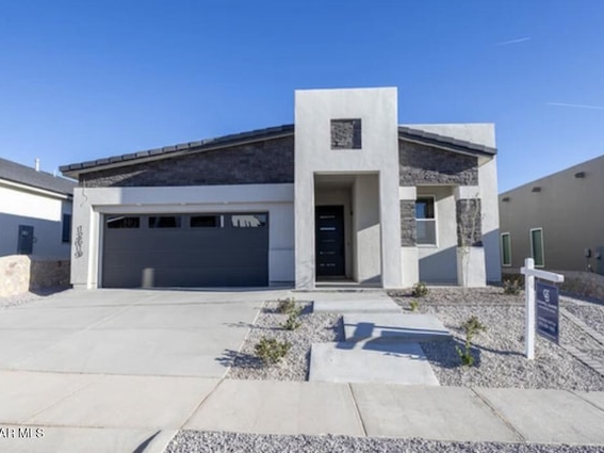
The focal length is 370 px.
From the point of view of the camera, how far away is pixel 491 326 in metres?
6.54

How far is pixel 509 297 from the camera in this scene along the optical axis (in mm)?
8403

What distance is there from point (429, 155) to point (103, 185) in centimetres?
1026

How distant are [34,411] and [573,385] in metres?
6.51

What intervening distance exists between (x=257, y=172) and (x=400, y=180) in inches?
173

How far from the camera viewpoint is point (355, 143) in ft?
33.8

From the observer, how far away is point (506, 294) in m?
8.74

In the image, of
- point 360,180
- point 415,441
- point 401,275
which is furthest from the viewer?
point 360,180

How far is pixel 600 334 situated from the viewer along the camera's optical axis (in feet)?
20.9

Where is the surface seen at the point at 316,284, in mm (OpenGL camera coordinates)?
(460, -1753, -11180)

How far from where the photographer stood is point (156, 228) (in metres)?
11.7

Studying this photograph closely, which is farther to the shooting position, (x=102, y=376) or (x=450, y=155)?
(x=450, y=155)

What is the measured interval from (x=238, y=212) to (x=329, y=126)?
12.6 feet

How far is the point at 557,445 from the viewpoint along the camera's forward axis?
3318 millimetres

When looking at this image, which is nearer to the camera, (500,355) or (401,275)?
(500,355)

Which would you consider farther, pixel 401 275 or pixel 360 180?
pixel 360 180

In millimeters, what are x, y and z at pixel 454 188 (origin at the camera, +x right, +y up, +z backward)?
(4669, 1177, -11133)

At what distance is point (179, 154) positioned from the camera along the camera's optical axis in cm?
1156

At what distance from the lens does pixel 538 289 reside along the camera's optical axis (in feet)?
18.6

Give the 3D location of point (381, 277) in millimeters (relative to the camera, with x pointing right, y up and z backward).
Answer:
(2201, -1404, -10040)

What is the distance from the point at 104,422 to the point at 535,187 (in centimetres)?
1871

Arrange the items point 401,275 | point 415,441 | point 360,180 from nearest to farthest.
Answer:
point 415,441
point 401,275
point 360,180

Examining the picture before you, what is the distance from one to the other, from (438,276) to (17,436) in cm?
1104
